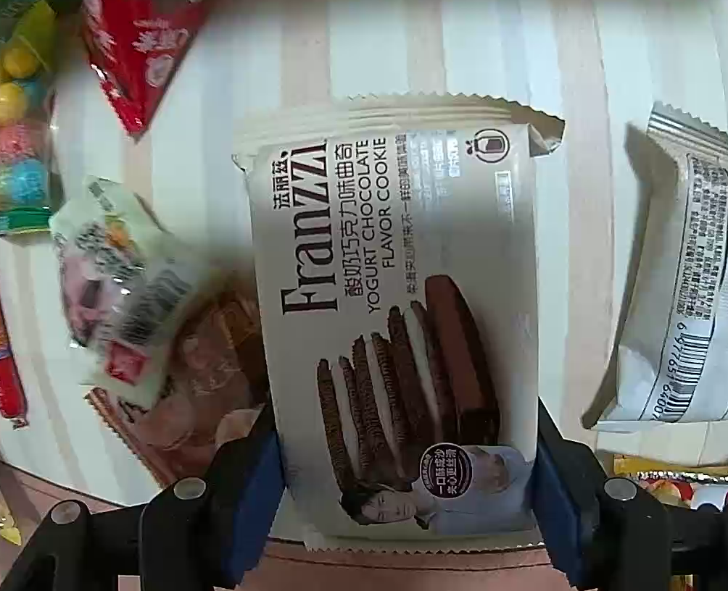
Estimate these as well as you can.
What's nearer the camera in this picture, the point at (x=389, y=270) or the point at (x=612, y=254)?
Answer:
the point at (x=389, y=270)
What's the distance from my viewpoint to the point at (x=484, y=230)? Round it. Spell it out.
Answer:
eight centimetres
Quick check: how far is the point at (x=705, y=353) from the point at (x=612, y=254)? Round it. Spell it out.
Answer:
four centimetres
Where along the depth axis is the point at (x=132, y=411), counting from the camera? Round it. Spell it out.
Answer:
thirteen centimetres
